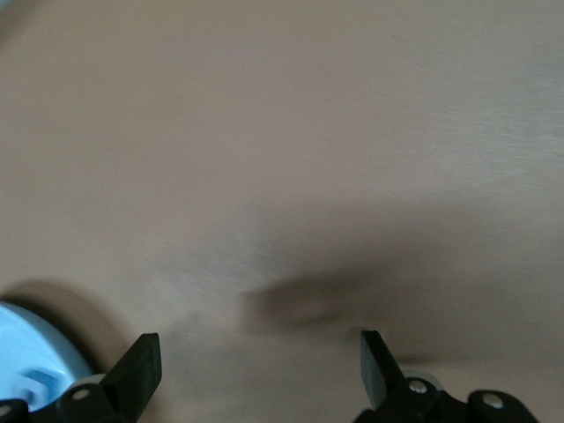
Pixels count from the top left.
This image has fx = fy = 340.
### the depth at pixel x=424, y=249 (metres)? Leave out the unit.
0.144

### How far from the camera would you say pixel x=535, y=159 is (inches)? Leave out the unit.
5.1

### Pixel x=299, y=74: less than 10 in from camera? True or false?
True

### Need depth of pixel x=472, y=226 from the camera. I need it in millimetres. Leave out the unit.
138

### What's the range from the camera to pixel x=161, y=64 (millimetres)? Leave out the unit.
188

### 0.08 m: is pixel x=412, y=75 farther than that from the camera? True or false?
True

